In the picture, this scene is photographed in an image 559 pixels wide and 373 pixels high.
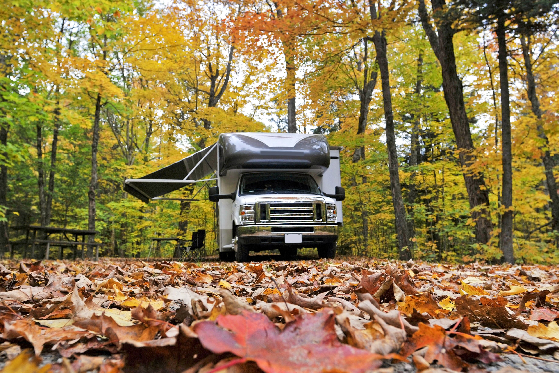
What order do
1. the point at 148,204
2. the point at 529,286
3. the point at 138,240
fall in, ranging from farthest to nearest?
the point at 138,240
the point at 148,204
the point at 529,286

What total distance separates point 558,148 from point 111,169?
21.0 meters

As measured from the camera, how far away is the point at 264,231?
740cm

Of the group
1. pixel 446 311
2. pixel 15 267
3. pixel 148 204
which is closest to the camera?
pixel 446 311

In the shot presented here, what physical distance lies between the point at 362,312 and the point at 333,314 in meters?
0.62

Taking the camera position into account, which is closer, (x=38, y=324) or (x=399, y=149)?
(x=38, y=324)

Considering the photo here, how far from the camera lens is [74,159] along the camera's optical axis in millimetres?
19705

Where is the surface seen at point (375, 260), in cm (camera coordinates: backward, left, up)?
(-764, -201, -154)

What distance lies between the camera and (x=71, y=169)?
19.5 m

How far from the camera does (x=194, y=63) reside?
17816mm

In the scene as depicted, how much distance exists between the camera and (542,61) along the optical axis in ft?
33.4

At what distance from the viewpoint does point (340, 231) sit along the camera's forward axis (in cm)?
1581

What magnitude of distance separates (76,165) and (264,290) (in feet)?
68.4

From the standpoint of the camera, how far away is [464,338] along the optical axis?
1138mm

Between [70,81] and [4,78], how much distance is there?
2957 mm

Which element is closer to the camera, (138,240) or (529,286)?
(529,286)

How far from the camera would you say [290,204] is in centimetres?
767

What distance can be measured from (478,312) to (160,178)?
10.6m

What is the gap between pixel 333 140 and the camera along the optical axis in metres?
13.2

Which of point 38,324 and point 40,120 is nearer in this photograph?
point 38,324

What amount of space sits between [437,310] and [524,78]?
10447mm

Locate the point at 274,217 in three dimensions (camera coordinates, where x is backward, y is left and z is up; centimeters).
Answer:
(-755, 12, -64)

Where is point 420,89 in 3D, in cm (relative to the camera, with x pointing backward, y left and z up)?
(-2011, -769, 526)
